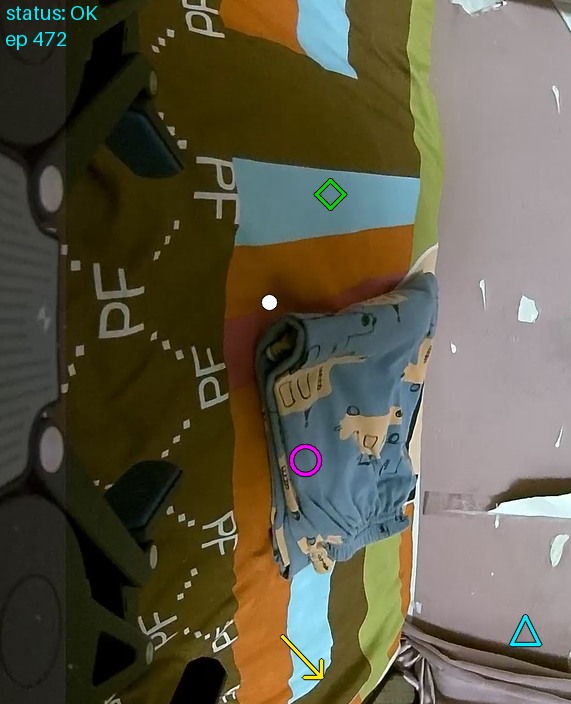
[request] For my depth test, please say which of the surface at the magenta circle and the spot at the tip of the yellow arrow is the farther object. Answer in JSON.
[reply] {"estimate": "spot at the tip of the yellow arrow"}
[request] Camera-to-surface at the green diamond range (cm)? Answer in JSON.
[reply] {"estimate_cm": 27.3}
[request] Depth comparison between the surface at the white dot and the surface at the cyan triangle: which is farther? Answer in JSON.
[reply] {"estimate": "surface at the cyan triangle"}
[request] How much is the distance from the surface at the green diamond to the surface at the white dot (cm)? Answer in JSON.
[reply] {"estimate_cm": 8.6}
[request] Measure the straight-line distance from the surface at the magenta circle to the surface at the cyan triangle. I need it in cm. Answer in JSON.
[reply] {"estimate_cm": 61.8}
